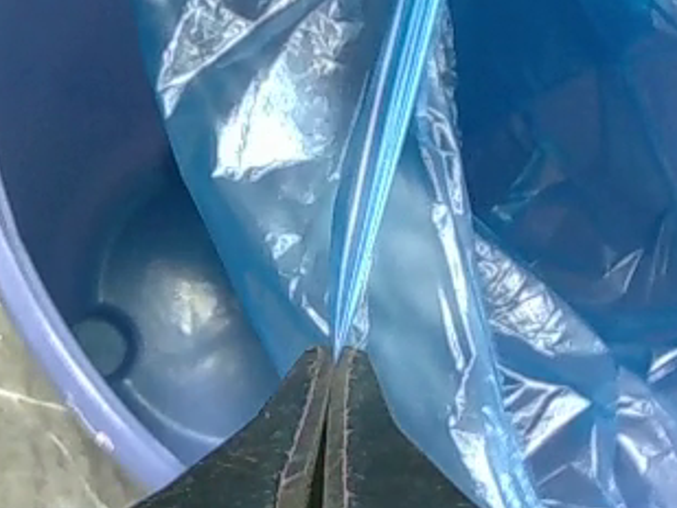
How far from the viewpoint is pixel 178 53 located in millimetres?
190

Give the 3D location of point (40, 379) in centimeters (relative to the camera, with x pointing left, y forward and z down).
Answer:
(14.0, 40.9, 6.0)

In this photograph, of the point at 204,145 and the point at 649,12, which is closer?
the point at 204,145

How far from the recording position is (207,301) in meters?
0.44

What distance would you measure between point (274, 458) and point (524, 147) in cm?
24.2

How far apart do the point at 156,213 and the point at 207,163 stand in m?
0.26

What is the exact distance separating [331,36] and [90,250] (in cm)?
25.5

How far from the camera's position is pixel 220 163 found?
0.18 metres

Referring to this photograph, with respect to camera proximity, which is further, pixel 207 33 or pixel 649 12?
pixel 649 12

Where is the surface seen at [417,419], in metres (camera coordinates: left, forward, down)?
(-0.016, 0.178, 0.034)

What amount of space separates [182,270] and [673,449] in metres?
0.27

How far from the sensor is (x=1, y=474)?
0.39m

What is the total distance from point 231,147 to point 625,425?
0.13m

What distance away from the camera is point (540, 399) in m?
0.23

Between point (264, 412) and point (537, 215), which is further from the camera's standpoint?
point (537, 215)

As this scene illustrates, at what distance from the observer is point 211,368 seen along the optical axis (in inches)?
16.95

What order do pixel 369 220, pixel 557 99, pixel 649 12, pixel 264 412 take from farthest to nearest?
pixel 557 99, pixel 649 12, pixel 369 220, pixel 264 412

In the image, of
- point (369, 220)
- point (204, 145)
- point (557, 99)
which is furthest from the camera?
point (557, 99)

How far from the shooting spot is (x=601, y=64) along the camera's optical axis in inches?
10.79

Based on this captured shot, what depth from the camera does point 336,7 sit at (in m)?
0.19

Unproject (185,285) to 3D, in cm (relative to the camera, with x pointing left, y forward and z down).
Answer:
(7.7, 43.5, 1.6)

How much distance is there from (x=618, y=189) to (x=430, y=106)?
14.5 centimetres

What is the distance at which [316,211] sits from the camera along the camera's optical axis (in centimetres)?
17.7
